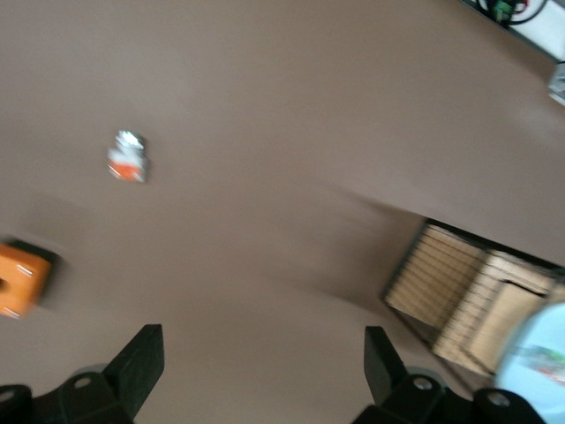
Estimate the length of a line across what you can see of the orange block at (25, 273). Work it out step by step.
Actual size ≈ 8.3 cm
Edge pixels: (25, 252), (25, 312)
Apparent size = 312 - 252 = 60 px
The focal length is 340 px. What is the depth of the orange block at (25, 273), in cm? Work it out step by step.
Distance from the camera = focal length * actual size / apparent size = 340 * 8.3 / 60 = 47.0 cm
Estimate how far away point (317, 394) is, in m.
0.606
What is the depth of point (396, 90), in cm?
52.3
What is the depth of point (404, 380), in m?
0.108
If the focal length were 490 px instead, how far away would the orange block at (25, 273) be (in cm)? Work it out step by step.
Distance from the camera = focal length * actual size / apparent size = 490 * 8.3 / 60 = 67.8 cm
